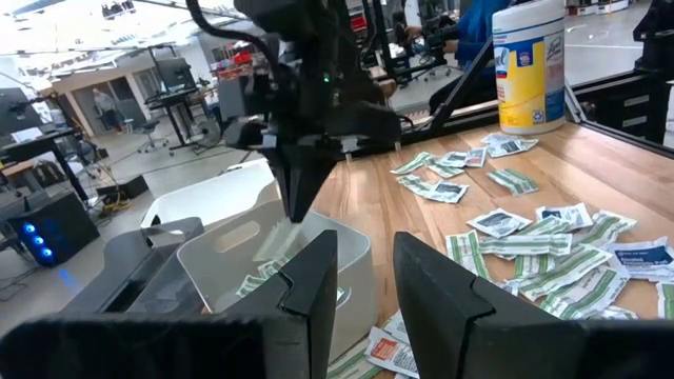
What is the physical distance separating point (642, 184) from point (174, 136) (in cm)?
474.7

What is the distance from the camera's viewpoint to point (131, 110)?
4.260 meters

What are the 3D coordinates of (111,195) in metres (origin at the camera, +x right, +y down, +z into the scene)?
(-2.353, 0.021, 3.484)

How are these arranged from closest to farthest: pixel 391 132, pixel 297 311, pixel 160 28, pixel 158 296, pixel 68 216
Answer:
pixel 297 311
pixel 391 132
pixel 158 296
pixel 68 216
pixel 160 28

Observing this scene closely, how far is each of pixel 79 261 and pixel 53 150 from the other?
1397 mm

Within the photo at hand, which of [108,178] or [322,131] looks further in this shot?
[108,178]

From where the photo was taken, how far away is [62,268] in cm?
254.0

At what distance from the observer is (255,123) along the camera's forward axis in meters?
0.332

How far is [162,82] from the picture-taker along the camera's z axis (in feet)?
12.369

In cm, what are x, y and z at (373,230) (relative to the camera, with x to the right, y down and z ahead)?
(4.3, 4.7, 43.7)

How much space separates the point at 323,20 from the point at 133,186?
152.25 inches

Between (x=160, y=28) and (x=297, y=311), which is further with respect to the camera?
(x=160, y=28)

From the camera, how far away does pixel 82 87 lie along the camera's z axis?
4.079 metres

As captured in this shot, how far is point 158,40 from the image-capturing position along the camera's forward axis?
4.067 meters

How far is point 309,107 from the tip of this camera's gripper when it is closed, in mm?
201

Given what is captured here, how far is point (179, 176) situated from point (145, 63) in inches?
64.44

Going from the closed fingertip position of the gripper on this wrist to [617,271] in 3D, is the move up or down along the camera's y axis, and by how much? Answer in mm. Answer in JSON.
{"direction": "down", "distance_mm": 44}

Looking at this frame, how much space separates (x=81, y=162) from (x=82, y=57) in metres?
1.356

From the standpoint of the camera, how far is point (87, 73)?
4043mm

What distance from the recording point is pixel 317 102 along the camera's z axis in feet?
0.930

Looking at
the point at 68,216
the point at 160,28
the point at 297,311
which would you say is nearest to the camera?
the point at 297,311

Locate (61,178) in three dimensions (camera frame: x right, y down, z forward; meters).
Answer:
(-2.883, -0.154, 3.499)

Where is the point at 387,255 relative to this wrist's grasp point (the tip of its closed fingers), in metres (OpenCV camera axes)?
(0.043, 0.050, 0.270)

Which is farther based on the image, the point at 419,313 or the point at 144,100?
the point at 144,100

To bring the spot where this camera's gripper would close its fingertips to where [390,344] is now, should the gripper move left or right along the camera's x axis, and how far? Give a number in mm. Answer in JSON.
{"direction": "right", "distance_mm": 30}

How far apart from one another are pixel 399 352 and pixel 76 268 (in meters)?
2.999

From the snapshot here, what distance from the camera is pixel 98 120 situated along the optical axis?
420.6cm
